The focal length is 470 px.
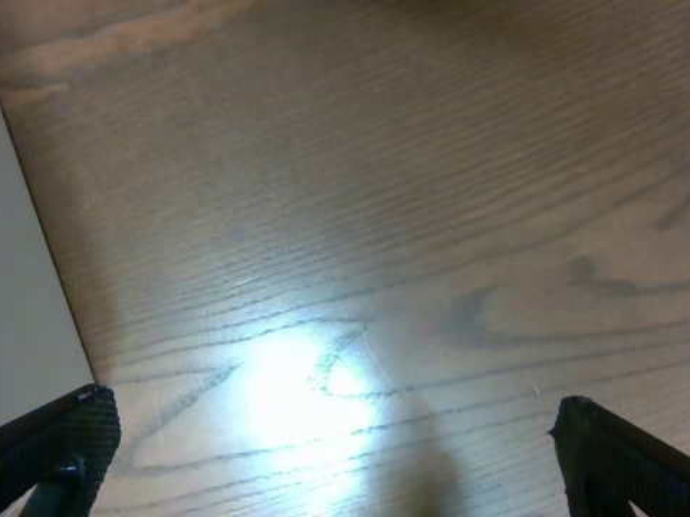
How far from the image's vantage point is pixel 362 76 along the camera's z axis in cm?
24.5

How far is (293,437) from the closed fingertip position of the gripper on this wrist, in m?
0.218

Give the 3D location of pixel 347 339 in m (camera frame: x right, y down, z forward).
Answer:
(0.001, 0.049, 0.280)

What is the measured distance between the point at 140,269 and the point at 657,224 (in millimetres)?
297

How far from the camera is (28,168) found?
253mm

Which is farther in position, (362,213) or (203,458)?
(203,458)

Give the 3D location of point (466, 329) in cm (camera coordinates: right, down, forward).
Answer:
(7.2, 4.2, 28.0)

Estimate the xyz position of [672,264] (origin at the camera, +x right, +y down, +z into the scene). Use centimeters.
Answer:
(18.9, 0.4, 27.3)

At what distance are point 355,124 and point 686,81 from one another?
17.6cm

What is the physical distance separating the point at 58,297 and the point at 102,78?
125 millimetres

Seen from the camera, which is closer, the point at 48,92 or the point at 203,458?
the point at 48,92

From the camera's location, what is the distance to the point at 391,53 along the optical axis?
0.243 m

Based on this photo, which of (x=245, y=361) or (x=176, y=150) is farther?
(x=245, y=361)

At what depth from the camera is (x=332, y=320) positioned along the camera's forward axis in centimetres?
27.7

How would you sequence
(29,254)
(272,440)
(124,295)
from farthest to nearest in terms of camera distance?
1. (272,440)
2. (124,295)
3. (29,254)

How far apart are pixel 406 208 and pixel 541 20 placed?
11.8 cm

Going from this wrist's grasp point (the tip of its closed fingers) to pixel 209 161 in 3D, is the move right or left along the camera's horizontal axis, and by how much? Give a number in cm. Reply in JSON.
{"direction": "left", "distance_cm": 7.2}

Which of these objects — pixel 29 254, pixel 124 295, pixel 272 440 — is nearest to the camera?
pixel 29 254

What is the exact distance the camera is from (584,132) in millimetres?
254

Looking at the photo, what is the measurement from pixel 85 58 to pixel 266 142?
4.11 inches

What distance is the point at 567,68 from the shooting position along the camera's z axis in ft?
0.808

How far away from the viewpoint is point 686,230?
0.879 feet

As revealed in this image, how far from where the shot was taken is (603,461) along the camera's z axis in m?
0.081

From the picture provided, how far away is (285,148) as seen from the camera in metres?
0.253

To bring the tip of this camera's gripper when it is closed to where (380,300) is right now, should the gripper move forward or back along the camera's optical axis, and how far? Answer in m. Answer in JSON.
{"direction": "forward", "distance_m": 0.180}

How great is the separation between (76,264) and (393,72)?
0.686 feet

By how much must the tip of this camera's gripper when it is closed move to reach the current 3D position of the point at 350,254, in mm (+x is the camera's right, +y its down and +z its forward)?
(6, -36, 173)
